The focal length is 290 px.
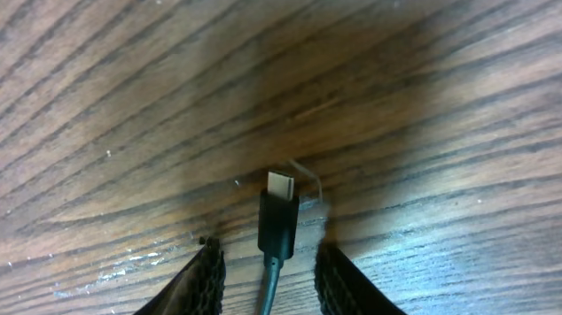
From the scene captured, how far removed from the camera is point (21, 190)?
0.346ft

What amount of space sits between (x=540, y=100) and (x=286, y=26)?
0.064m

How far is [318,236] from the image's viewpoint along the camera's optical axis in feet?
0.310

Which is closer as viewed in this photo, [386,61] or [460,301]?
[386,61]

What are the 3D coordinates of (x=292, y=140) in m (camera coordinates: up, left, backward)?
(0.005, -0.003, -0.083)

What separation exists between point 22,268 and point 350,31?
16.1cm

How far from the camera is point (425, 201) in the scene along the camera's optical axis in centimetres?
8.4

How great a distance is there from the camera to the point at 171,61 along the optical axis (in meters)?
0.079

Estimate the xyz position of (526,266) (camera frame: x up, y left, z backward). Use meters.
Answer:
(-0.033, -0.075, -0.088)

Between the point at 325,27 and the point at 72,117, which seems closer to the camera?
the point at 325,27

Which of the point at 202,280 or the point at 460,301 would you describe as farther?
the point at 460,301

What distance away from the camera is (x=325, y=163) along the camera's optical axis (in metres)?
0.084

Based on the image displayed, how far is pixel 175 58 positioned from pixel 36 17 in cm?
4.2

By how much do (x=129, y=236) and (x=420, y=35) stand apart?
0.114m

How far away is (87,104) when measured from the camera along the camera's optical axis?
0.088 metres

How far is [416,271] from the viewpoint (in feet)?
0.309

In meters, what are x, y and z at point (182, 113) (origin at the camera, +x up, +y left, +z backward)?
(0.013, 0.029, -0.084)

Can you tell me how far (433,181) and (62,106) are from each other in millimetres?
115

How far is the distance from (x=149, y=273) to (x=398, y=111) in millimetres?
108

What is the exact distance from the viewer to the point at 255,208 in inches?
3.68

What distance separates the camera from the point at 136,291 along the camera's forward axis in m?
0.118
